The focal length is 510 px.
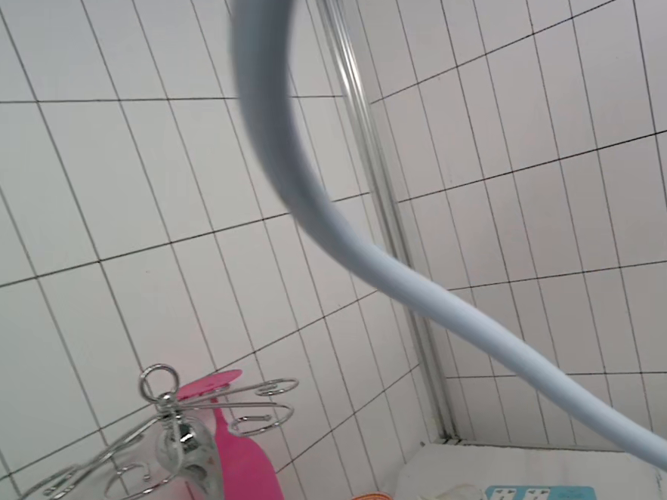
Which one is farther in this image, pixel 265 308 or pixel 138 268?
pixel 265 308

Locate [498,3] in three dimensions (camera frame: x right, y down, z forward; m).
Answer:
(0.227, -0.317, 0.688)

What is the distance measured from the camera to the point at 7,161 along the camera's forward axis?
60.0 centimetres

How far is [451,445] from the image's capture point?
847mm

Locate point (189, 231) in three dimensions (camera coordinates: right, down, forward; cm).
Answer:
(-16.1, -1.8, 69.4)

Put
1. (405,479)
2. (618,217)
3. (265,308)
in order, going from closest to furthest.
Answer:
(618,217) → (265,308) → (405,479)

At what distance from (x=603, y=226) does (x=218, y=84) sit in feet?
1.79

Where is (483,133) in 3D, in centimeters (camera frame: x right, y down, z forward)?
(22.7, -16.5, 75.0)

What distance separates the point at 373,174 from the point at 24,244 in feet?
1.56

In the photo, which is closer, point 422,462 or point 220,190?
point 220,190

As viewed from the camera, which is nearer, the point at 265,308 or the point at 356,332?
the point at 265,308

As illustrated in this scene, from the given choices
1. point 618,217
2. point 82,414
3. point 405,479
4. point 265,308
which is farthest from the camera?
point 405,479

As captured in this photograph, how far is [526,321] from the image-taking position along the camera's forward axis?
0.78 metres

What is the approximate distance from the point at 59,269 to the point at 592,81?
25.27 inches

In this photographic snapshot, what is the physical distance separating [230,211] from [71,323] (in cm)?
21.5

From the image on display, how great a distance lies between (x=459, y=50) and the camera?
74.5 centimetres

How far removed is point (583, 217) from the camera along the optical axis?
67.1 centimetres

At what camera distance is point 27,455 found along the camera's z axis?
0.57 m

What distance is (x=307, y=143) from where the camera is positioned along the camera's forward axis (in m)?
0.83

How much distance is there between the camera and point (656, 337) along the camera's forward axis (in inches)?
25.04

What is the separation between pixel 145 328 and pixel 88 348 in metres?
0.06

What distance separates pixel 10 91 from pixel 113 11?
143 millimetres

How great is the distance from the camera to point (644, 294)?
635 millimetres
